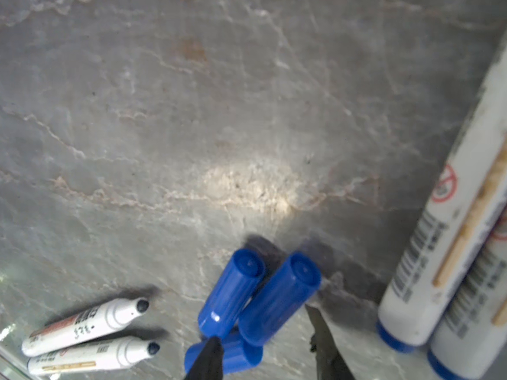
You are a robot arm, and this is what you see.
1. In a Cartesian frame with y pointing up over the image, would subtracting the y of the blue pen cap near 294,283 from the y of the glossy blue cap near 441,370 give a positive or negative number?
negative
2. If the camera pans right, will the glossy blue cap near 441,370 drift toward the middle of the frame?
yes
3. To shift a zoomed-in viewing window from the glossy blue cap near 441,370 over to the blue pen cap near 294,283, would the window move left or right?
left
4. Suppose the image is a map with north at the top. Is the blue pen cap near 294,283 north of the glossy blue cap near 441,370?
yes
